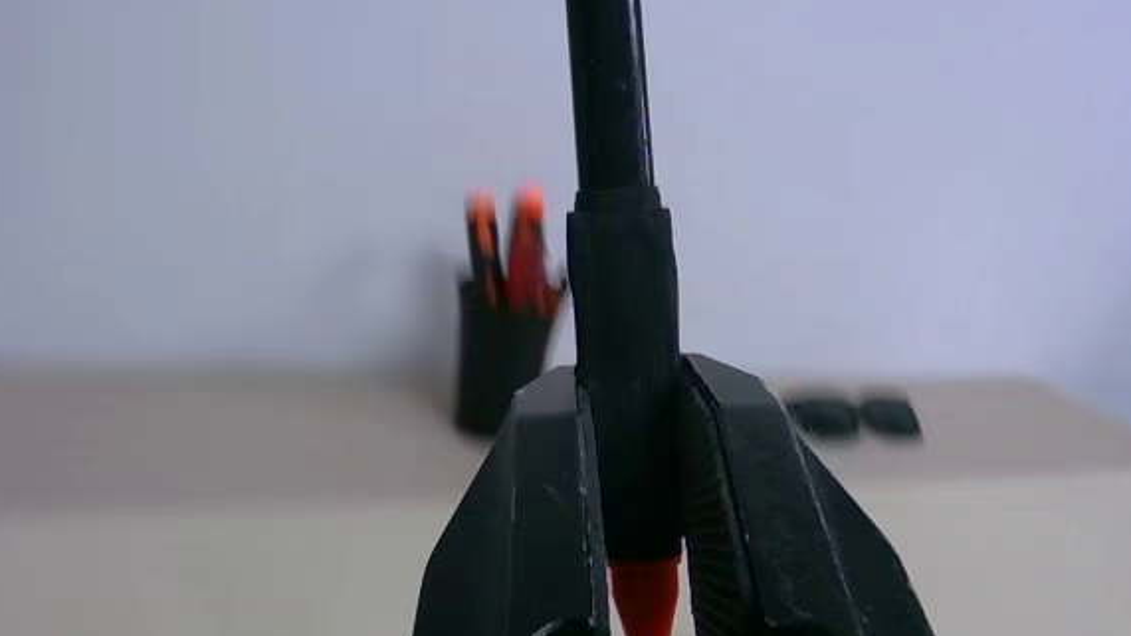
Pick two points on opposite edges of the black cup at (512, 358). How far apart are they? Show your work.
True span: about 5.9 cm
Edge pixels: (461, 357), (544, 360)
Span in pixels = sqrt((544 - 461)^2 + (360 - 357)^2) = 83 px
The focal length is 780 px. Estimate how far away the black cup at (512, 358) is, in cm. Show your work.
Distance from the camera = focal length * true span / span in pixels = 780 * 5.9 / 83 = 55.4 cm
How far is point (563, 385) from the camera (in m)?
0.095
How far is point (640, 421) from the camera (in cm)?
9.5
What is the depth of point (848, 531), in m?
0.066
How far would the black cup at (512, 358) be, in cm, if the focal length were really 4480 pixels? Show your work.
Distance from the camera = focal length * true span / span in pixels = 4480 * 5.9 / 83 = 318.5 cm
